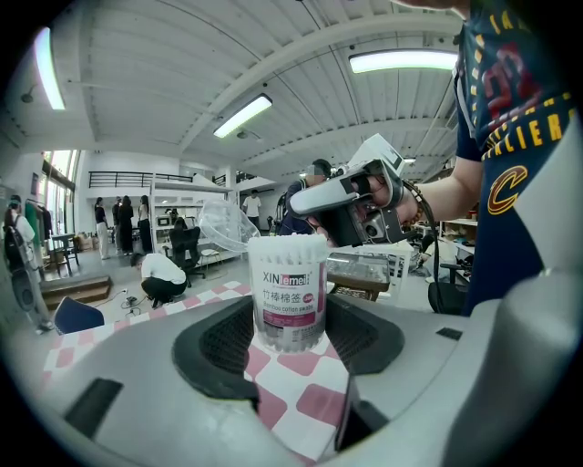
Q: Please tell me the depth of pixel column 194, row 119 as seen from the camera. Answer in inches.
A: 67.1
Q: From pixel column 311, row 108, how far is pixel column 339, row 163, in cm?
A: 285.0
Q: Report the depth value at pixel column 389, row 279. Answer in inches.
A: 32.1
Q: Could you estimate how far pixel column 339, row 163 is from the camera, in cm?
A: 433.0
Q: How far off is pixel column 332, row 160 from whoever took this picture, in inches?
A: 160.0
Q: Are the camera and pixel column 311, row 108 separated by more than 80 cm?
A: yes
